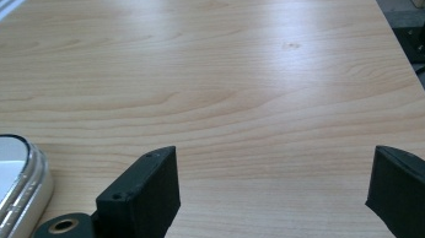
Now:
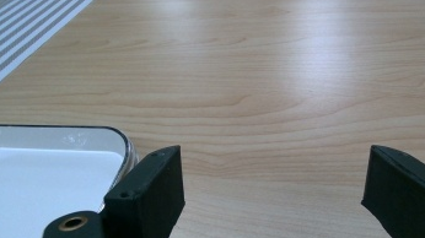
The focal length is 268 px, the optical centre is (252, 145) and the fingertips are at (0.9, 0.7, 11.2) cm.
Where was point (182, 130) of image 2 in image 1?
[107, 133]
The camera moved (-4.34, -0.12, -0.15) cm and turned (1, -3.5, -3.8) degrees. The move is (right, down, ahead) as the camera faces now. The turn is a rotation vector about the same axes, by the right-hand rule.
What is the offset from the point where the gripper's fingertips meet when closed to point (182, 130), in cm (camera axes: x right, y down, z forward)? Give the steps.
In image 1: (107, 133)
Lens distortion: small
With the camera's turn undone = (107, 133) rotated by (-1, 3.5, 3.8) degrees = (129, 129)
Parallax in x = 129 - 182 = -53 px
Pixels from centre = 129 - 252 = -123 px
Depth = (focal length · move right - pixels from centre · move ahead) / parallax = (268 · (-4.34) - (-123) · (-0.15)) / (-53) = (-1163.12 - 18.45) / (-53) = -1181.57 / (-53) = 22.3 cm
Right of the camera = (x - centre x) · depth / focal length = (182 - 252) · 22.3 / 268 = -5.8 cm
Down from the camera = (y - centre y) · depth / focal length = (130 - 145) · 22.3 / 268 = -1.2 cm
From the fingertips = (right, down, depth) - fingertips = (-5.8, -1.2, 22.3) - (0.9, 0.7, 11.2) = (-6.7, -1.9, 11.1) cm
Between the fingers? no
